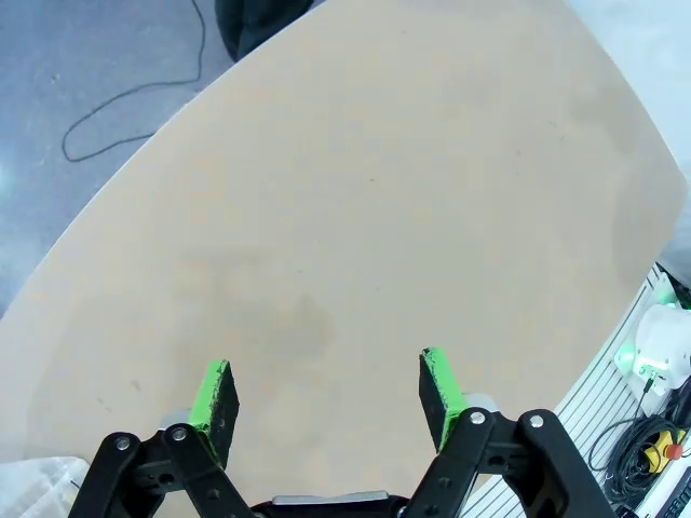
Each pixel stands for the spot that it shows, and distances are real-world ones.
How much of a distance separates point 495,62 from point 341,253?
1.101 feet

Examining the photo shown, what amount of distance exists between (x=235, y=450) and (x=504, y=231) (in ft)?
1.361

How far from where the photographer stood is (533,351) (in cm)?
46.1

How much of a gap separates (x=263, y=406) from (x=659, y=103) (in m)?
0.781

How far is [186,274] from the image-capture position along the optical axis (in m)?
0.400

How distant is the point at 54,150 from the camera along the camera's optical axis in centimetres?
118.5

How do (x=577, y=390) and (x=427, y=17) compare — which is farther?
(x=577, y=390)

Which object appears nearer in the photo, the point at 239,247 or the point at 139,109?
the point at 239,247

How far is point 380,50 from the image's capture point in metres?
0.431

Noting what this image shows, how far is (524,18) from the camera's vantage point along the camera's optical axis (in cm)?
46.5

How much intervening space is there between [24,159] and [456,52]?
1.625 metres

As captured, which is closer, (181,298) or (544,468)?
(544,468)

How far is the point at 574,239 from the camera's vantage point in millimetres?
471

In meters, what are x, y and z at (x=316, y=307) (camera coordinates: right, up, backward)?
(-0.031, -0.046, -0.420)

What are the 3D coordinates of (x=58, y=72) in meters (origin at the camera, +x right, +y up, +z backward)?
(-1.193, 0.800, -1.173)

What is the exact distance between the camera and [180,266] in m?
0.399

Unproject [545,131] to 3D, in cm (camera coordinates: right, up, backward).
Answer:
(27.4, 18.3, -46.6)

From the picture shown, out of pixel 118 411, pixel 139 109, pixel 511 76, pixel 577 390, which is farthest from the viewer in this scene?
pixel 139 109

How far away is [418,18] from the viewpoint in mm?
439

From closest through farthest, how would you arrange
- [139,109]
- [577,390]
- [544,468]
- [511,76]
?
[544,468], [511,76], [577,390], [139,109]

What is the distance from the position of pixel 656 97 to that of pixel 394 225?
55.1cm

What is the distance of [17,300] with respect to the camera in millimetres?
366

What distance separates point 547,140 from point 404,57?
22.3cm
